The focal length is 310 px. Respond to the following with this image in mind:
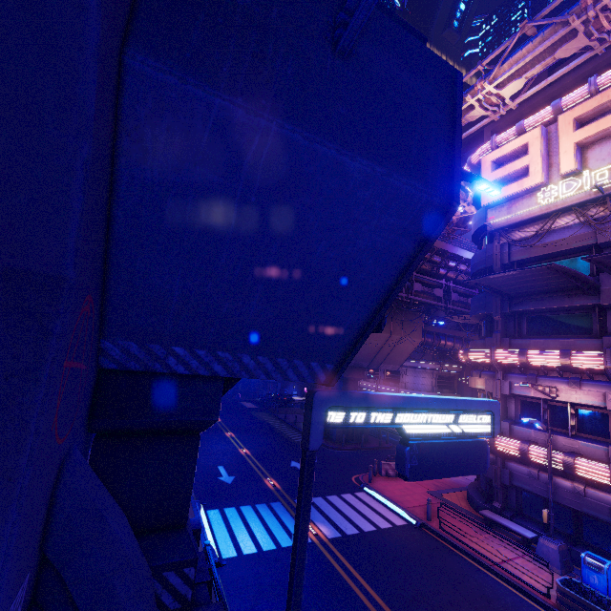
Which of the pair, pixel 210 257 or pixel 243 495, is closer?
pixel 210 257

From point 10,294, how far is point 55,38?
82.7 inches

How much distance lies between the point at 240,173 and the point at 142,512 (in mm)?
6669

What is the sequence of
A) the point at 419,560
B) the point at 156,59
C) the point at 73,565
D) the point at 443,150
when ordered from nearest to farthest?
1. the point at 156,59
2. the point at 73,565
3. the point at 443,150
4. the point at 419,560

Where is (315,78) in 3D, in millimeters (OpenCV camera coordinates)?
(137, -3096, 4172)

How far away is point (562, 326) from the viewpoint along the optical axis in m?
16.1

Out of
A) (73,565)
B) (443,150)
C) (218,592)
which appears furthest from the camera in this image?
(218,592)

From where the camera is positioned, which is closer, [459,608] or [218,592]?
[218,592]

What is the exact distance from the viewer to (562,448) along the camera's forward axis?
14.6 m

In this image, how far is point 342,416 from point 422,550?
13.1 m

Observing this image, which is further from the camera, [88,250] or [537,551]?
[537,551]

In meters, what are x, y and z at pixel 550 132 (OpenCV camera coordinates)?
(13.28, -9.39, 16.56)

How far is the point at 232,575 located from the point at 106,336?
432 inches

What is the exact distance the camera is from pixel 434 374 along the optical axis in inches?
1815

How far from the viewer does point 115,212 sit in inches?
158

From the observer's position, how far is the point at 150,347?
18.2ft

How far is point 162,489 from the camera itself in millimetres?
6297

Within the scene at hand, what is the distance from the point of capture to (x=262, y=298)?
18.0 ft

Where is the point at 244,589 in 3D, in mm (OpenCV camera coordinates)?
(-2074, 9718, 10453)

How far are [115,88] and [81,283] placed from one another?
2020 mm

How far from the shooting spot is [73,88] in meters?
2.46

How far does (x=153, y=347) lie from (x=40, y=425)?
2857mm

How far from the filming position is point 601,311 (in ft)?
47.8
